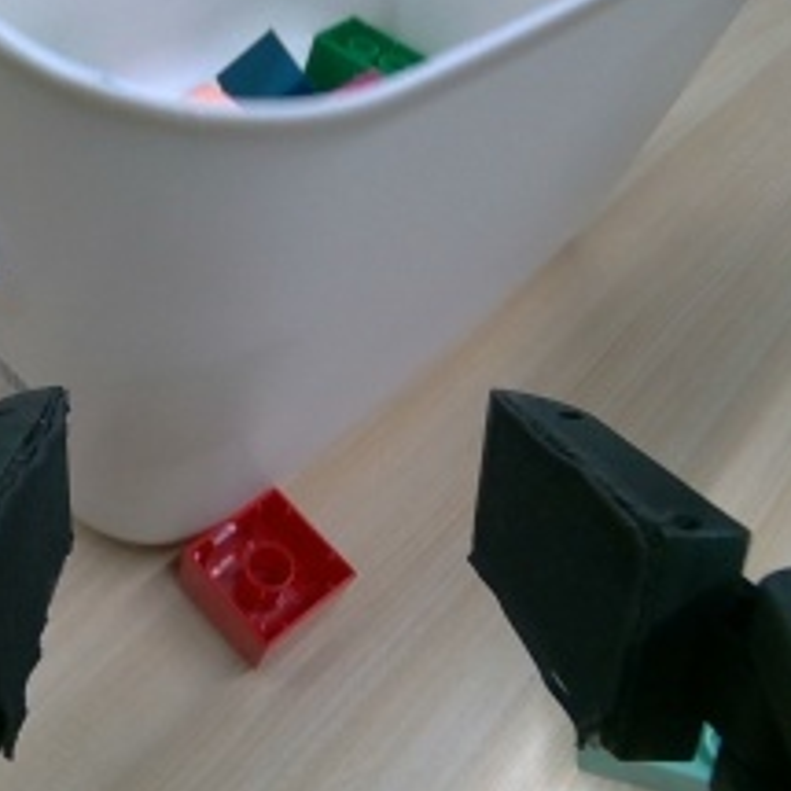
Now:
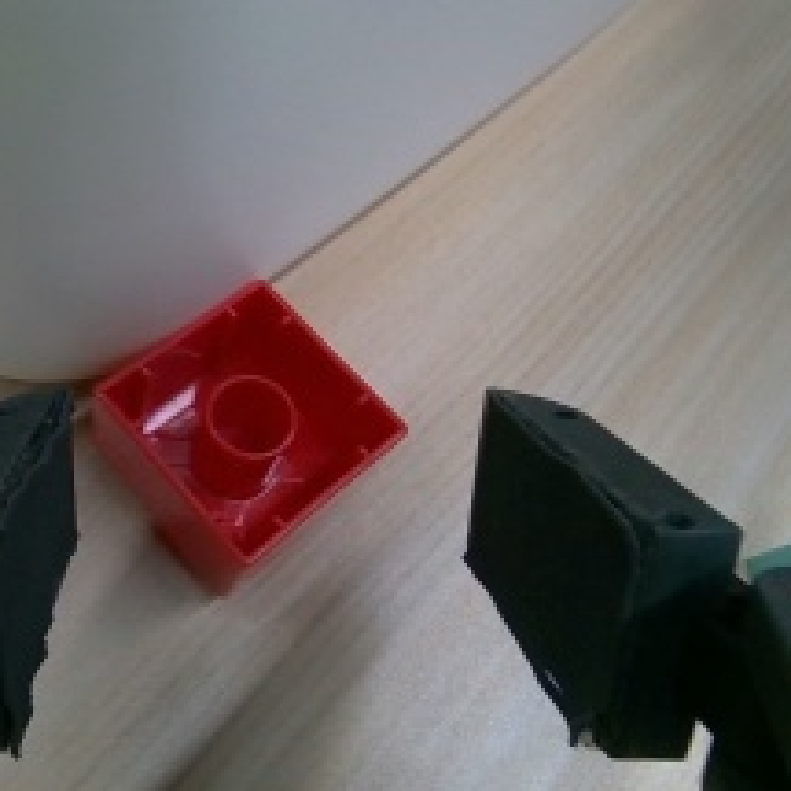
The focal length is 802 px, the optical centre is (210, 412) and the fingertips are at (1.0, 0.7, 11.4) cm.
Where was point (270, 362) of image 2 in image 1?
[280, 535]
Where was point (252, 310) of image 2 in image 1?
[270, 505]
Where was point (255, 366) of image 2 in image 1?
[272, 536]
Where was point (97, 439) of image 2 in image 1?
[180, 579]
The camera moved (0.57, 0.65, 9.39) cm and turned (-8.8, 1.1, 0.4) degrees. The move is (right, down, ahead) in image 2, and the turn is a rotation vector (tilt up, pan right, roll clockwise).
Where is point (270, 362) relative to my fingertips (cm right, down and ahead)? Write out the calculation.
In image 1: (280, 535)
Lens distortion: small
Without the rotation = (280, 535) rotated by (8.8, -1.1, -0.4) degrees = (264, 410)
Parallax in y = 410 - 362 = 48 px
Pixels from centre = 410 - 412 = -2 px
Depth = (focal length * move down - pixels from centre * move ahead) / parallax = (802 * 0.65 - (-2) * 9.39) / 48 = (521.3 - (-18.78)) / 48 = 540.08 / 48 = 11.3 cm
Right of the camera = (x - centre x) * depth / focal length = (270 - 210) * 11.3 / 802 = 0.8 cm
Down from the camera = (y - centre y) * depth / focal length = (362 - 412) * 11.3 / 802 = -0.7 cm
From the fingertips = (right, down, depth) - fingertips = (0.8, -0.7, 11.3) - (1.0, 0.7, 11.4) = (-0.2, -1.4, -0.1) cm
Would the fingertips close on that exact spot? maybe
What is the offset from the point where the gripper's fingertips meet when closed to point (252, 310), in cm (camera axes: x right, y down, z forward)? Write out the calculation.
In image 1: (270, 505)
Lens distortion: small
Without the rotation = (270, 505) rotated by (8.8, -1.1, -0.4) degrees = (254, 381)
Parallax in y = 381 - 310 = 71 px
Pixels from centre = 381 - 412 = -31 px
Depth = (focal length * move down - pixels from centre * move ahead) / parallax = (802 * 0.65 - (-31) * 9.39) / 71 = (521.3 - (-291.09)) / 71 = 812.39 / 71 = 11.4 cm
Right of the camera = (x - centre x) * depth / focal length = (252 - 210) * 11.4 / 802 = 0.6 cm
Down from the camera = (y - centre y) * depth / focal length = (310 - 412) * 11.4 / 802 = -1.4 cm
From the fingertips = (right, down, depth) - fingertips = (0.6, -1.4, 11.4) - (1.0, 0.7, 11.4) = (-0.4, -2.1, 0.0) cm
Would the fingertips close on that exact spot? no
